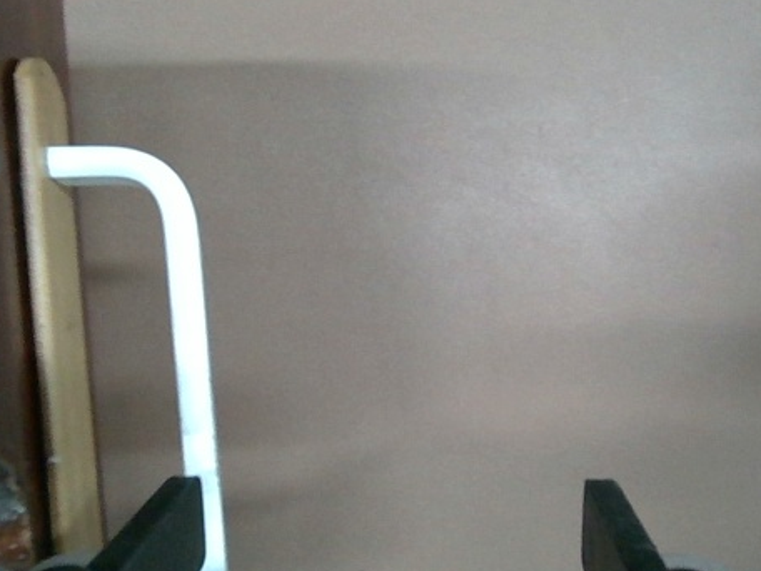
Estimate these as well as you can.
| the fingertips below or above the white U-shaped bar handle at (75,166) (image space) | below |
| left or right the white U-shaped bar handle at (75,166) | left |
